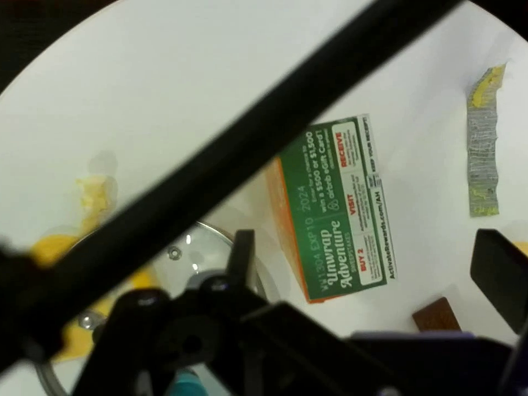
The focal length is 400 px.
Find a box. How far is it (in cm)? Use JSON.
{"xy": [340, 214], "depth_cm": 20.9}
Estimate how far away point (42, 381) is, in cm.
29.4
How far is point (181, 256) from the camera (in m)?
0.32
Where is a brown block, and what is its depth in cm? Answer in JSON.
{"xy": [435, 317], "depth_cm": 35.0}
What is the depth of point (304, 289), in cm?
21.3
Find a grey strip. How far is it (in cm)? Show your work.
Location: (483, 148)
Opposite edges: (480, 216), (486, 70)
Apparent size = √((486 - 480)² + (216 - 70)²) = 146 px
Real size ≈ 12.1 cm
Distance = focal length · real size / apparent size = 400 · 12.1 / 146 = 33.2 cm
